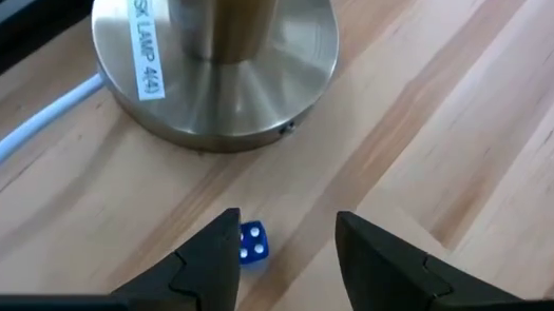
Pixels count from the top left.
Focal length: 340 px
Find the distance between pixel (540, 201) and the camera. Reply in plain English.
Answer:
Along the camera's viewing axis, pixel (540, 201) is 15.9 cm out.
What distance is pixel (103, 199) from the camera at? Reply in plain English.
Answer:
The camera sees pixel (103, 199) at a depth of 12.3 cm.
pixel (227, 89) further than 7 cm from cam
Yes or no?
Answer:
Yes.
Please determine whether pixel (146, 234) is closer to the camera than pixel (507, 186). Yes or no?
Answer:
Yes.
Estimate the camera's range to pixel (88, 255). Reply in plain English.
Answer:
Pixel (88, 255) has a depth from the camera of 11.6 cm.
